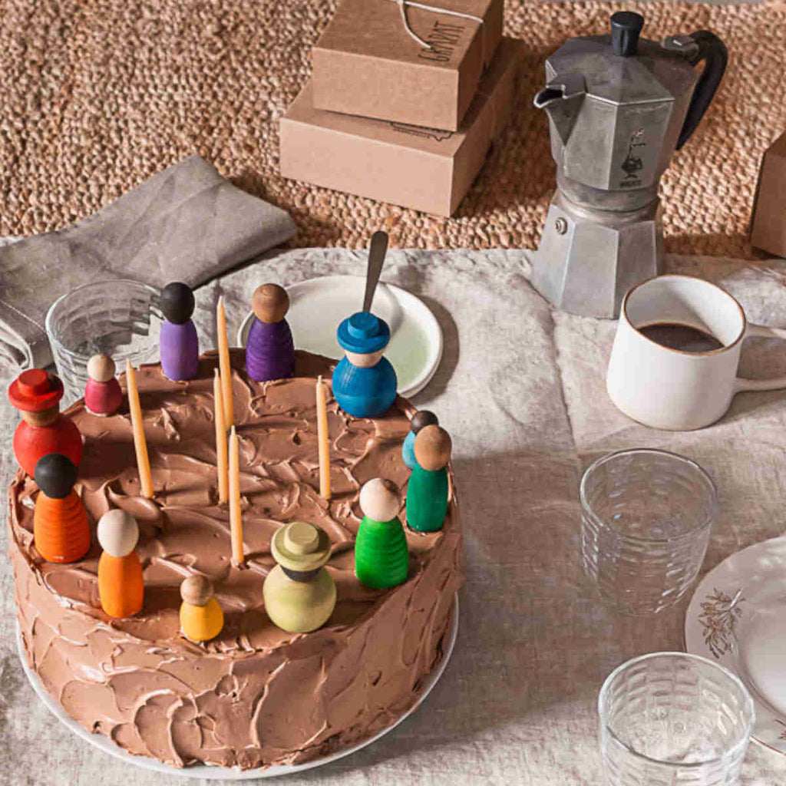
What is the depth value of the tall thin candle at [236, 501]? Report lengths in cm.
97.3 cm
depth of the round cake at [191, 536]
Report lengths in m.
1.001 m
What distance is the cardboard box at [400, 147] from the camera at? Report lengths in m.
1.352 m
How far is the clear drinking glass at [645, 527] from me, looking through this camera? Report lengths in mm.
1120 mm
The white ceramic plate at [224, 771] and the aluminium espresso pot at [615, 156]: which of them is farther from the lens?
The aluminium espresso pot
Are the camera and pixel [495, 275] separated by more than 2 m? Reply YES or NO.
NO
